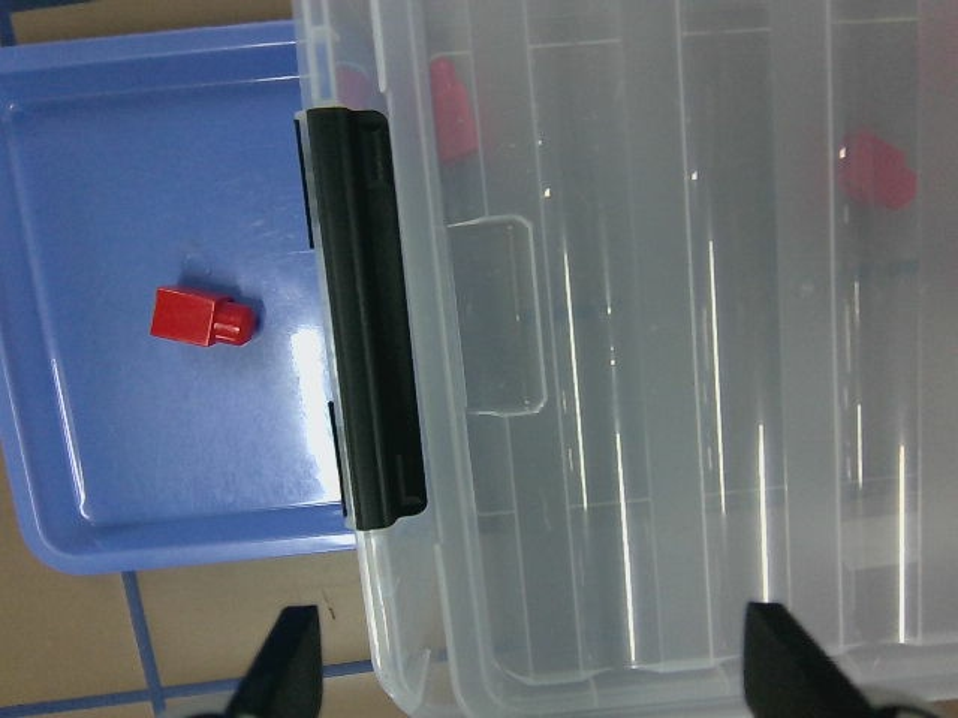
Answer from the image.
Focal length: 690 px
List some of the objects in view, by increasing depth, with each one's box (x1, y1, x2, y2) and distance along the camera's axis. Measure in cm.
1. red plastic block: [150, 286, 256, 347], 43.1 cm
2. blue plastic tray: [0, 22, 353, 573], 44.6 cm

